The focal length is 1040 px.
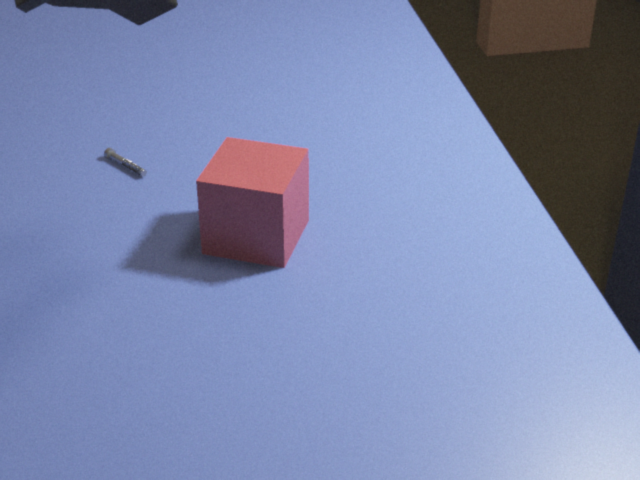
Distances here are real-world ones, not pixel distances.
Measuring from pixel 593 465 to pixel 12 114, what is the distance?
1.270 ft

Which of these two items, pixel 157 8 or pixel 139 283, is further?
pixel 139 283

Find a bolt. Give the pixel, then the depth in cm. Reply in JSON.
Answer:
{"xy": [124, 161], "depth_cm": 55.2}

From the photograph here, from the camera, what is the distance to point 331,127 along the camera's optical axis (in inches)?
23.29

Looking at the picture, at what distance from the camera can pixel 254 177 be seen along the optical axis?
1.546ft

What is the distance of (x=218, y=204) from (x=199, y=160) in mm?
95

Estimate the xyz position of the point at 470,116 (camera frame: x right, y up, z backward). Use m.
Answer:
(0.087, 0.071, -0.602)

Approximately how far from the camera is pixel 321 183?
54.3 cm

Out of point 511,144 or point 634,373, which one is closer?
point 634,373

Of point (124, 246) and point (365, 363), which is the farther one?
point (124, 246)

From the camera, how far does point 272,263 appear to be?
48.4cm

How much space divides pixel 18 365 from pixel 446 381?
17.6 cm

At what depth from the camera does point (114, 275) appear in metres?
0.48

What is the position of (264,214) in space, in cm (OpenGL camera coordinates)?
(-2.5, 1.1, -46.9)

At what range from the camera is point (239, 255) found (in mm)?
487

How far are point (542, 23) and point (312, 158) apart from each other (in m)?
1.81

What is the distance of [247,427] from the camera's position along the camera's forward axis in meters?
0.40

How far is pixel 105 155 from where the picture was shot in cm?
55.9
